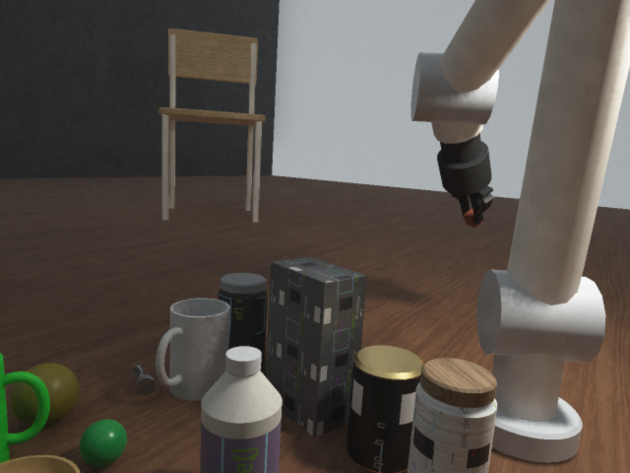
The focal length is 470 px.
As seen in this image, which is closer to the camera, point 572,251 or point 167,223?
point 572,251

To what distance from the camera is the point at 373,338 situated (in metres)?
0.820

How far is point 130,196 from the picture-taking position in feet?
8.945

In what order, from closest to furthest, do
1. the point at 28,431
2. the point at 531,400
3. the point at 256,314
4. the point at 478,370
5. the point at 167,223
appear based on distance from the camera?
the point at 478,370 < the point at 28,431 < the point at 531,400 < the point at 256,314 < the point at 167,223

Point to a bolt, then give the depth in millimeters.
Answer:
(143, 381), 585 millimeters

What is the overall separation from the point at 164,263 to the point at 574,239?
102.3cm

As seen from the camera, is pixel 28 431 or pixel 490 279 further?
pixel 490 279

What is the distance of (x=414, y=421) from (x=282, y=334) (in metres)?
0.224

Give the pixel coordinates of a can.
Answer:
(382, 408)

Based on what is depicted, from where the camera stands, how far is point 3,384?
434 millimetres

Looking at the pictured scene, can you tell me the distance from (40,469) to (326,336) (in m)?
0.291

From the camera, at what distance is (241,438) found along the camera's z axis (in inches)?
14.75

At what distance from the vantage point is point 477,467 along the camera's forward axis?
35.0 cm

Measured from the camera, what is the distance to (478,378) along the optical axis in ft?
1.173

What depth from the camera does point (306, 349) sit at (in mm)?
523

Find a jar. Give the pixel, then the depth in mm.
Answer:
[453, 418], 341 mm

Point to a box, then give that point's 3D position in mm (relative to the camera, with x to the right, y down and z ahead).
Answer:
[314,340], at (-1, 114, 511)

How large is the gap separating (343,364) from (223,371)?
0.169 metres

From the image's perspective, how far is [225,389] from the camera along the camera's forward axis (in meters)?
0.386

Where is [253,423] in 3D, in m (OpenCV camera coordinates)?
(-0.050, 0.150, 0.375)

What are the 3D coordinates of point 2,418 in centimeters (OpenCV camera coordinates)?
(-29.2, 17.0, 43.5)
